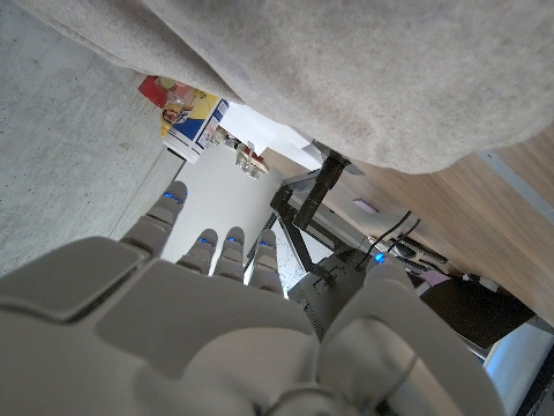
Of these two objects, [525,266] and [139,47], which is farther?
[525,266]

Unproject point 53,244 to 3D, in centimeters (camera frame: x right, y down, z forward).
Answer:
(-70.1, 10.6, 80.0)

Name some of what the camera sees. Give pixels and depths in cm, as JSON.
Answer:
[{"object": "coat", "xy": [397, 69], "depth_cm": 13.8}]

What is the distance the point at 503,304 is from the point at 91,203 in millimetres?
1346

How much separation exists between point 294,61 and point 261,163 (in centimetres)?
119.6

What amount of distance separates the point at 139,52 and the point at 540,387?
231.3 centimetres

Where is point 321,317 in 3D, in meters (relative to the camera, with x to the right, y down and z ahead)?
(0.137, 0.310, 0.778)

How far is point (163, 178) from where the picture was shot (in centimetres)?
169.0

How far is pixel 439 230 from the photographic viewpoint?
561 mm

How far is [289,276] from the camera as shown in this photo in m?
1.952

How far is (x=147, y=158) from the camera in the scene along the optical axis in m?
1.175

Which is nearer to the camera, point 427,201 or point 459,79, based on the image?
point 459,79

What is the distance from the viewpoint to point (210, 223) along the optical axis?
2.128m

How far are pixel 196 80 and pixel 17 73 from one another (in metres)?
0.324

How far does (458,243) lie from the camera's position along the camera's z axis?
0.556 m

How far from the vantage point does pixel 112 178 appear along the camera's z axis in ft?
3.093

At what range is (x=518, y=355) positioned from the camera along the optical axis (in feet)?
4.867

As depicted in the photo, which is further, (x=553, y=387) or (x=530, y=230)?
(x=553, y=387)
